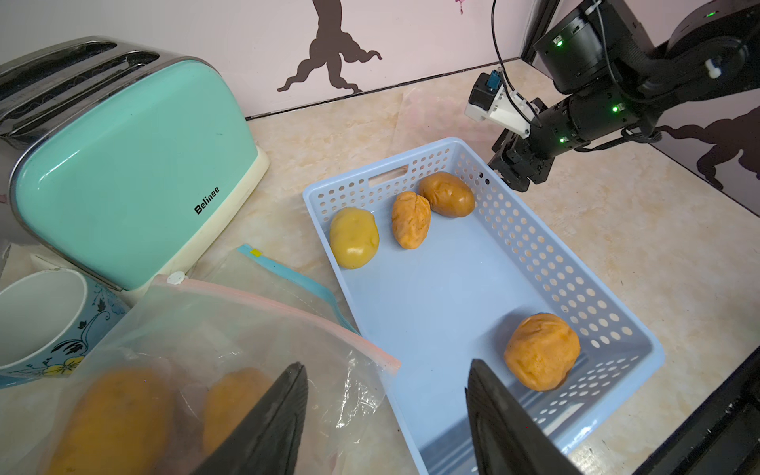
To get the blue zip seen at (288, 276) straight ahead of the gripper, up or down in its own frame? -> down
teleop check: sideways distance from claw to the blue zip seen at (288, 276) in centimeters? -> 12.6 centimetres to the left
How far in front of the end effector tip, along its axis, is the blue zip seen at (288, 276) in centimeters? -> 22.5 centimetres
